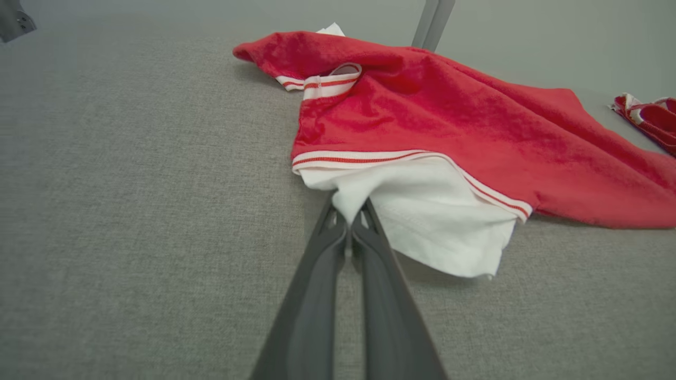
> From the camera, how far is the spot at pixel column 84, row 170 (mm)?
Looks like 151mm.
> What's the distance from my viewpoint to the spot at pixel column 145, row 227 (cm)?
Close to 13.7cm.
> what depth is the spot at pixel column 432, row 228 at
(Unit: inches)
5.2in.
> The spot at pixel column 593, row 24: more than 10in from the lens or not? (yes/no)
yes
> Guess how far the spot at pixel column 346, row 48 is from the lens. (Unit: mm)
222mm from the camera.
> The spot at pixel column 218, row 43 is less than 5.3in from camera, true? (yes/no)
no
